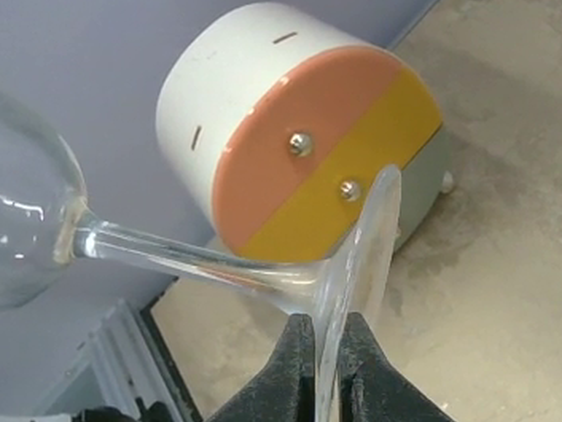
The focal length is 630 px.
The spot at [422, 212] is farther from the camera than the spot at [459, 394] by 9.5 cm.
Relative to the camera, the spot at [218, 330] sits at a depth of 77.5 cm.
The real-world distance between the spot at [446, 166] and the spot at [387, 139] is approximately 9.9 cm.
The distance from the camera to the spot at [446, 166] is 62.8 cm.
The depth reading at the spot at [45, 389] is 92.0 cm.
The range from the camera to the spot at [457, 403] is 54.3 cm.
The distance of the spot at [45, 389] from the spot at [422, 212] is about 61.9 cm.
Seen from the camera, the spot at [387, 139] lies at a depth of 56.2 cm.
